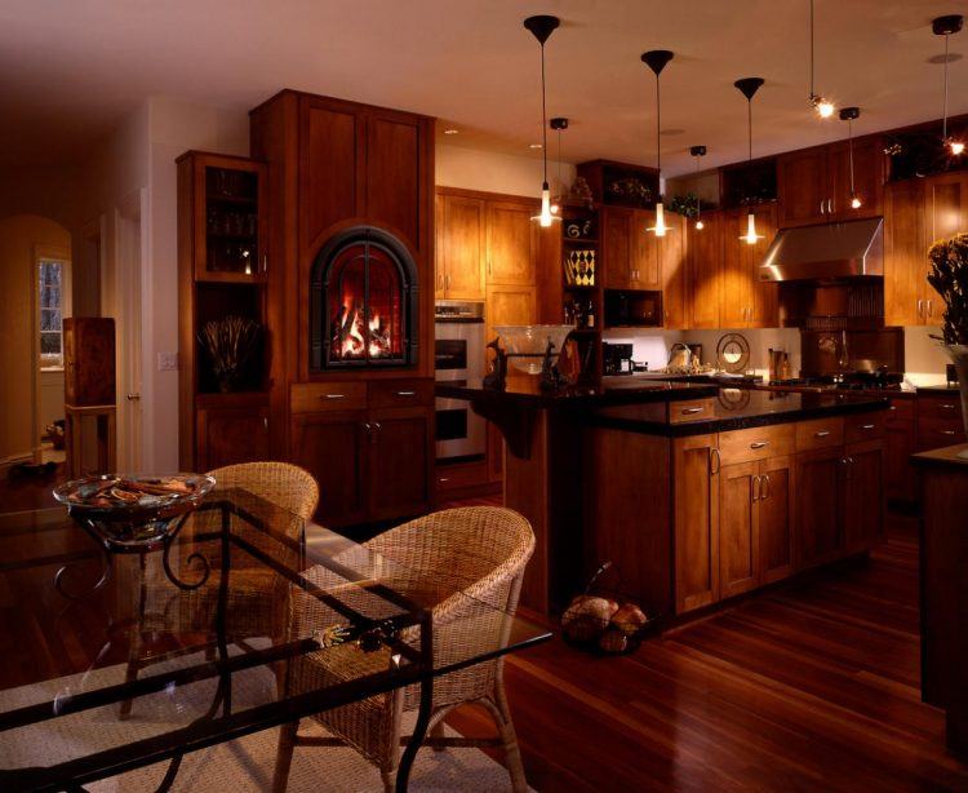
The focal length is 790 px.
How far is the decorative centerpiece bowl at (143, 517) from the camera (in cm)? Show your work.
Endpoints: (53, 492), (211, 490)
True size ~ 37.7 cm
Size in pixels = sqrt((211 - 53)**2 + (492 - 490)**2) = 158 px
Depth = focal length * true size / size in pixels = 790 * 37.7 / 158 = 188.5 cm
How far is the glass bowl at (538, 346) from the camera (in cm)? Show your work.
Endpoints: (494, 330), (573, 329)
True size ~ 38.8 cm
Size in pixels = sqrt((573 - 494)**2 + (330 - 329)**2) = 79 px
Depth = focal length * true size / size in pixels = 790 * 38.8 / 79 = 388.0 cm
